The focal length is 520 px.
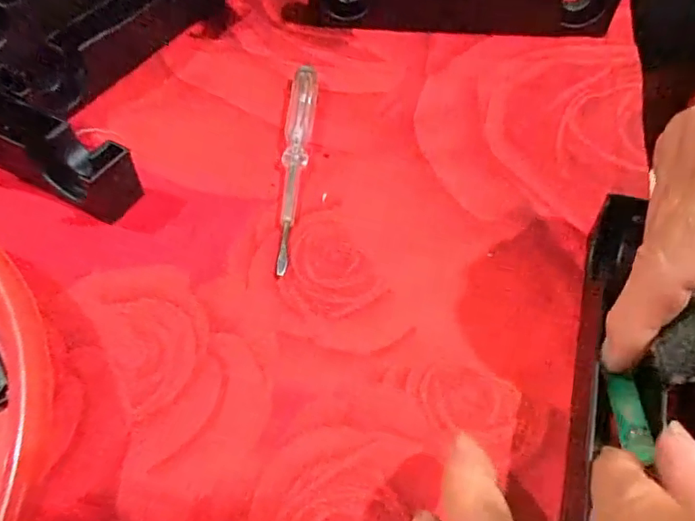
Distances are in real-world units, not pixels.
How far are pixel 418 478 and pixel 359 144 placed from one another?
0.169 metres

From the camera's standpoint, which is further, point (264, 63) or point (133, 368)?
point (264, 63)

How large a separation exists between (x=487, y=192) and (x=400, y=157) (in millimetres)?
49

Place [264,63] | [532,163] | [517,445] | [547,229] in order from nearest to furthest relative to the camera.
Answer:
[517,445], [547,229], [532,163], [264,63]

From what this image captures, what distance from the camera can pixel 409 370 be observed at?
0.209 m

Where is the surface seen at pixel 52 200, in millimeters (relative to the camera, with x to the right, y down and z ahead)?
(-142, -29, 250)

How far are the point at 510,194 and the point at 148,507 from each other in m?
0.210

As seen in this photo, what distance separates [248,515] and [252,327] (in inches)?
2.85

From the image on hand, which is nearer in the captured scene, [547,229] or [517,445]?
[517,445]

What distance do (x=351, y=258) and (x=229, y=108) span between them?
4.77 inches

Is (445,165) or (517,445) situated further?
(445,165)

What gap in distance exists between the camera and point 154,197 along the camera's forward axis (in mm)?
255

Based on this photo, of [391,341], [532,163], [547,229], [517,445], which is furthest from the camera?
[532,163]

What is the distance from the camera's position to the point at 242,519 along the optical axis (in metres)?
0.173

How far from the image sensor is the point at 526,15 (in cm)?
33.4

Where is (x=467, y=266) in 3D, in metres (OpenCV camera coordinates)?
(0.055, 0.003, 0.240)

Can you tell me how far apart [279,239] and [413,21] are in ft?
0.632

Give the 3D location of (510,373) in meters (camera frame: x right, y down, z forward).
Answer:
(0.065, 0.045, 0.208)

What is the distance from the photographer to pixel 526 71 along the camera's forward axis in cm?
31.9

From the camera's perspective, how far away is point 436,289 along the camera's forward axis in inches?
9.16

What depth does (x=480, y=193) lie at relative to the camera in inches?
10.41

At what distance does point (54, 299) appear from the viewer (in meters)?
0.220

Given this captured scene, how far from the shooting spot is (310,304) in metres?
0.226
